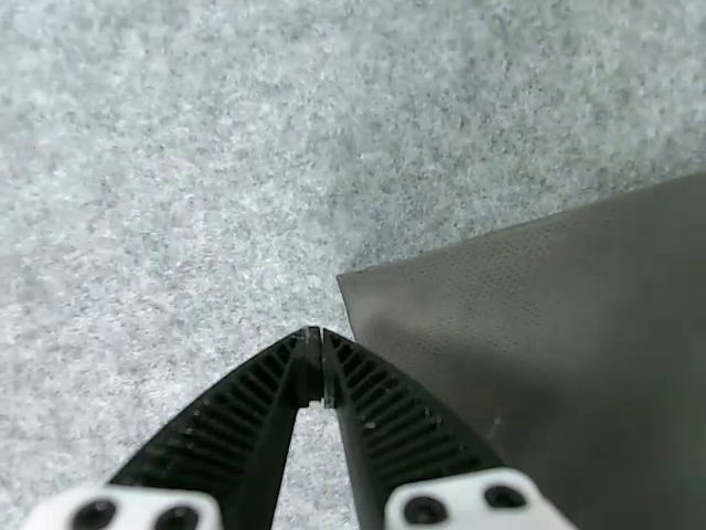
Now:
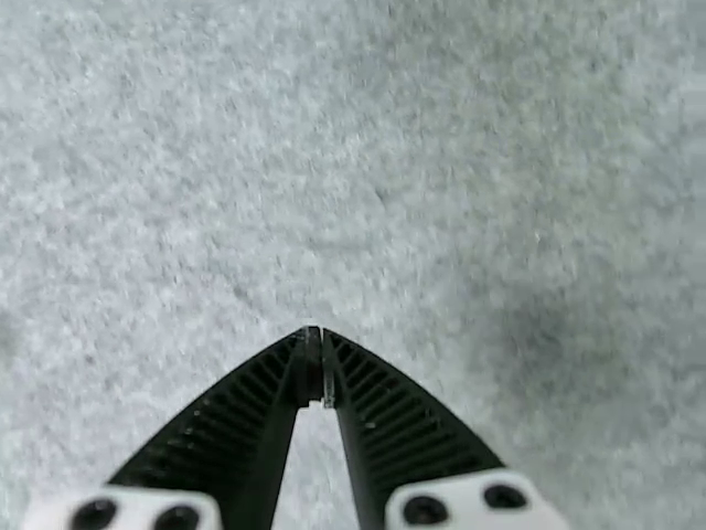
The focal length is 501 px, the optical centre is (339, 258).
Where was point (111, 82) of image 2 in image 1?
[89, 189]
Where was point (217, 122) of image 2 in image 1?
[225, 248]
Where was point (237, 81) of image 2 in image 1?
[256, 199]
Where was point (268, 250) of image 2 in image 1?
hidden
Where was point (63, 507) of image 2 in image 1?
on the gripper
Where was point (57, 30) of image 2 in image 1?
[22, 118]
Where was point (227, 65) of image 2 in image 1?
[244, 178]
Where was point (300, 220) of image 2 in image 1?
hidden
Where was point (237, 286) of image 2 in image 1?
hidden
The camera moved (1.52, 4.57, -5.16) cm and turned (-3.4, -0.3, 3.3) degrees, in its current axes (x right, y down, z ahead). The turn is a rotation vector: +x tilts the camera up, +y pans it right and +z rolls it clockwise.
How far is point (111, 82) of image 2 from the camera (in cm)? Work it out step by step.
In image 1: (89, 189)
Lens distortion: small
Corrected for the turn = (89, 189) rotated by (3.4, 0.3, -3.3) degrees = (86, 173)
Parallax in y = 173 - 82 = 91 px
Pixels from centre = 173 - 258 = -85 px
Depth = (focal length * move down - pixels from centre * move ahead) / parallax = (501 * 4.57 - (-85) * (-5.16)) / 91 = (2289.57 - 438.6) / 91 = 1850.97 / 91 = 20.3 cm
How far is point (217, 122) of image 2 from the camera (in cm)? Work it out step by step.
In image 1: (225, 248)
Lens distortion: small
Corrected for the turn = (225, 248) rotated by (3.4, 0.3, -3.3) degrees = (226, 225)
Parallax in y = 225 - 122 = 103 px
Pixels from centre = 225 - 258 = -33 px
Depth = (focal length * move down - pixels from centre * move ahead) / parallax = (501 * 4.57 - (-33) * (-5.16)) / 103 = (2289.57 - 170.28) / 103 = 2119.29 / 103 = 20.6 cm
